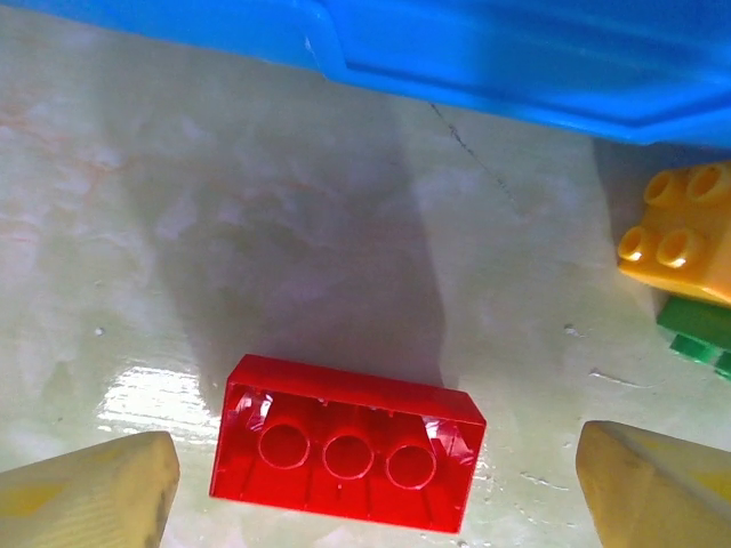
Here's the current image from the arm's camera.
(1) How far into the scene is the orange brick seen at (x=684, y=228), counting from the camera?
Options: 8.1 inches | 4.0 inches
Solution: 4.0 inches
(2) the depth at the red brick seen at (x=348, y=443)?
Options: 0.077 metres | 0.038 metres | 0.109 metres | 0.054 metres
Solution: 0.109 metres
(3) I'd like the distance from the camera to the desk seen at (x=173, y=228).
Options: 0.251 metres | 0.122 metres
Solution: 0.122 metres
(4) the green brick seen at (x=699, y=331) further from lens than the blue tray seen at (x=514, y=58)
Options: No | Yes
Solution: Yes
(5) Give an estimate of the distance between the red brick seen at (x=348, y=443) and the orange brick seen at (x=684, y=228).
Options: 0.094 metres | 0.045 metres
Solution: 0.094 metres
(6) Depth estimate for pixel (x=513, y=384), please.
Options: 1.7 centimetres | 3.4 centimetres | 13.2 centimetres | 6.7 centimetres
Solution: 13.2 centimetres
